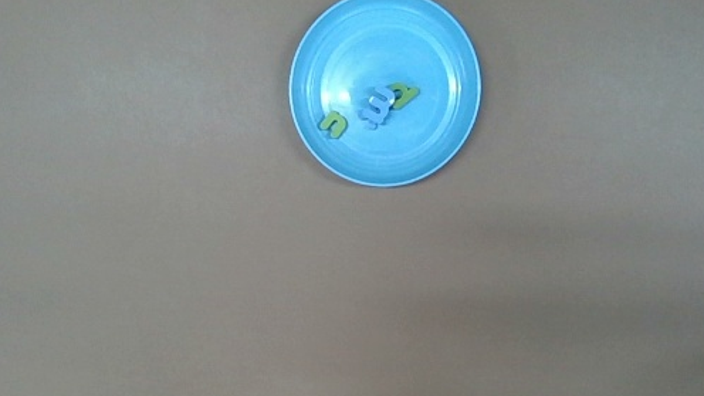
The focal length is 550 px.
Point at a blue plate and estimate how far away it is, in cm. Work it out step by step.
Location: (385, 80)
Edges: (341, 175), (428, 0)
Size in the image = √((428 − 341)² + (175 − 0)²) = 195 px
Actual size ≈ 19.9 cm
Distance from the camera = focal length × actual size ÷ size in the image = 550 × 19.9 ÷ 195 = 56.1 cm
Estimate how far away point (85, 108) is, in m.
0.613
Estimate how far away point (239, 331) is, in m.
0.656
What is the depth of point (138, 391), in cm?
67.6
